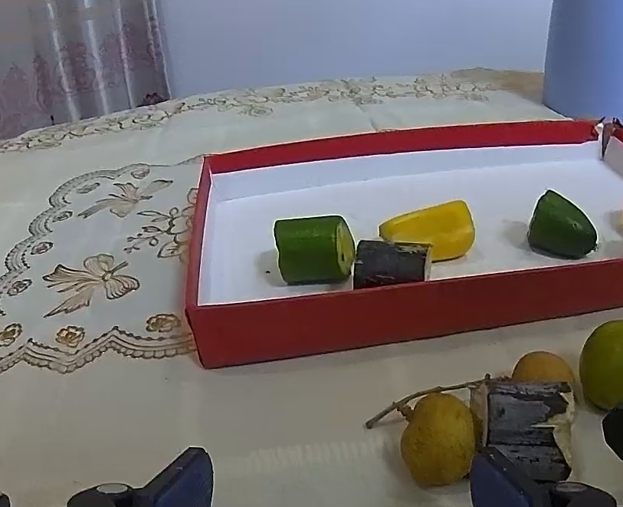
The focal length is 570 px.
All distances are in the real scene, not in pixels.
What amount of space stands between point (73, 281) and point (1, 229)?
14.5 centimetres

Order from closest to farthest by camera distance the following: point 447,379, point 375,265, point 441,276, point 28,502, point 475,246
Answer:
1. point 28,502
2. point 447,379
3. point 375,265
4. point 441,276
5. point 475,246

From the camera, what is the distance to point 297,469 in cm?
19.8

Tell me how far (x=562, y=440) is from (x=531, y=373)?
0.145ft

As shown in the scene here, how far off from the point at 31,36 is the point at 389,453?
3.750ft

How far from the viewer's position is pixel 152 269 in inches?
13.16

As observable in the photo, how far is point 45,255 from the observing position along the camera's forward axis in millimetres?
369

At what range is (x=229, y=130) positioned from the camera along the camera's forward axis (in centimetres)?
55.8

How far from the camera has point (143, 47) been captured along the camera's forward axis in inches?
53.19

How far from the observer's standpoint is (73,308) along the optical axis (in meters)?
0.306

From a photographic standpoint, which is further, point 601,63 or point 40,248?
point 601,63

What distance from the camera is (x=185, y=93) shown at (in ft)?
4.661

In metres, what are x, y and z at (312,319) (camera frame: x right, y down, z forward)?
(0.000, 0.028, 0.244)

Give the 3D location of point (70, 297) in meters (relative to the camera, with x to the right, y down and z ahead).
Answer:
(-0.142, 0.023, 0.317)

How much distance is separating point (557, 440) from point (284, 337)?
4.93 inches

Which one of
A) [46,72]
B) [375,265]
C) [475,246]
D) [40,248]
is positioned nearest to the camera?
[375,265]

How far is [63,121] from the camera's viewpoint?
3.914 feet

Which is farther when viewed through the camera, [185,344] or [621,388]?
[185,344]

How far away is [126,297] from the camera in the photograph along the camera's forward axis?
0.310 meters

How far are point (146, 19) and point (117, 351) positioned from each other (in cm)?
127.5

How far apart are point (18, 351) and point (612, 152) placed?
0.438 meters

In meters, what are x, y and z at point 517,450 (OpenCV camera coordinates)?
(0.064, 0.060, 0.163)

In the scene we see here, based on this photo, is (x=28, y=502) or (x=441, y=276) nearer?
(x=28, y=502)
